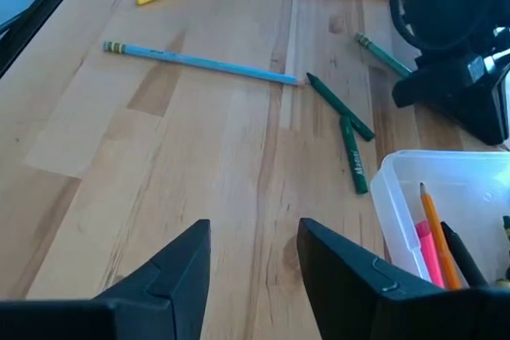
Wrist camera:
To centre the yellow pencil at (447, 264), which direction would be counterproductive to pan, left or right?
left

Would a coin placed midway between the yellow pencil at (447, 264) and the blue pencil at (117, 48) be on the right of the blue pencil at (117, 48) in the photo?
yes

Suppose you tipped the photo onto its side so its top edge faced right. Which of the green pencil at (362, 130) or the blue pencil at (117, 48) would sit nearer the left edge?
the green pencil

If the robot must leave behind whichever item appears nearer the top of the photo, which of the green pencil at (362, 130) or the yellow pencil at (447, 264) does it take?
the yellow pencil

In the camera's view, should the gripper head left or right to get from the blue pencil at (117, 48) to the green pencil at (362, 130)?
right

